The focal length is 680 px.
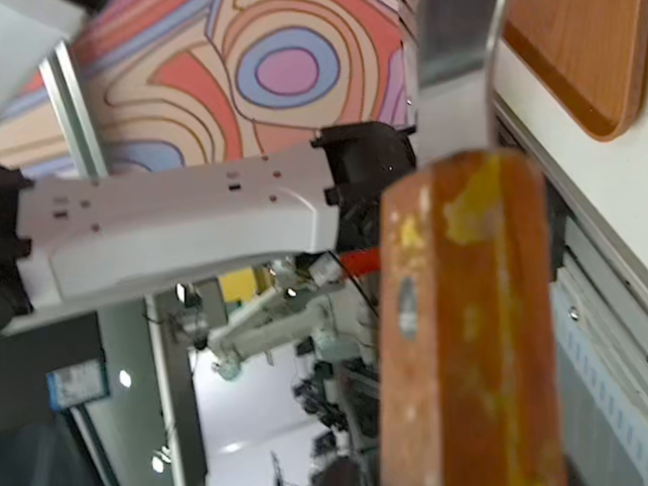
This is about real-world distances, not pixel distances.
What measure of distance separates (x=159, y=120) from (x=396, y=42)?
0.285 m

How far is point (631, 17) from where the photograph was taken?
30.5cm

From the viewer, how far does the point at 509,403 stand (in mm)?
77

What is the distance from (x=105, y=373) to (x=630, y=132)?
890 mm

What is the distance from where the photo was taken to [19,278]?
44.9 cm

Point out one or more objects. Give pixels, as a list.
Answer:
- wooden handle (466, 341)

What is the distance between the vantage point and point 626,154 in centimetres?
35.3

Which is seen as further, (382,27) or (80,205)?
(382,27)

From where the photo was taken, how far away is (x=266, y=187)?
49.3 centimetres

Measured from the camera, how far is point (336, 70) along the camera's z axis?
0.805m

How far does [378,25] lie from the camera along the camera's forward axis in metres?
0.780

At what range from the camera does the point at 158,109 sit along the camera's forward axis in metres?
0.810

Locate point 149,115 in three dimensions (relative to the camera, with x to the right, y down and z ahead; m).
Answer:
(-0.193, -0.141, 0.814)

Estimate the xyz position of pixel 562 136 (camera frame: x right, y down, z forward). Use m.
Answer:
(0.159, -0.065, 0.428)

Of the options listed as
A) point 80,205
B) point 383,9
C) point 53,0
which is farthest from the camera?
point 383,9

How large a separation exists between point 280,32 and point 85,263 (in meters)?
0.397

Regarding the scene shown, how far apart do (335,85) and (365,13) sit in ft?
0.299

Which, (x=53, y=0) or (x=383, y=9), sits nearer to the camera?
(x=53, y=0)
